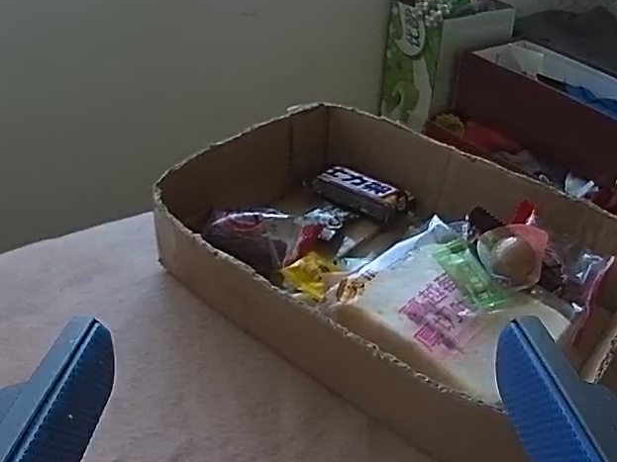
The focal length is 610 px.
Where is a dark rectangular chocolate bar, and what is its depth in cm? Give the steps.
Location: (362, 189)
Edges: (317, 174), (405, 212)
Apparent size = √((405 − 317)² + (212 − 174)²) = 96 px
True size ≈ 6.7 cm
Depth = focal length × true size / apparent size = 610 × 6.7 / 96 = 42.6 cm
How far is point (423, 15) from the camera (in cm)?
92.0
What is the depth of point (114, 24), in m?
0.735
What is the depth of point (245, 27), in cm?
84.9
